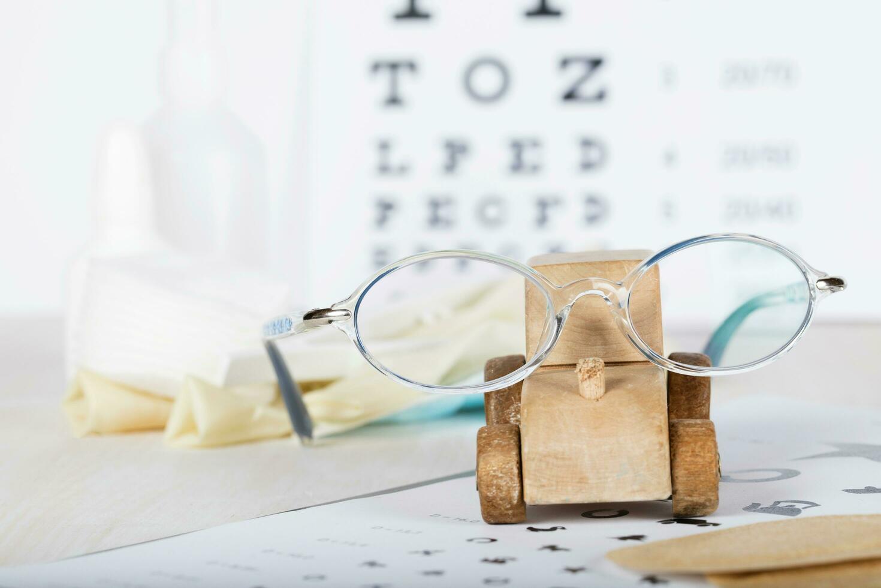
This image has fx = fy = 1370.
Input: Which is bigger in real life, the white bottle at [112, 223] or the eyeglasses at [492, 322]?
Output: eyeglasses
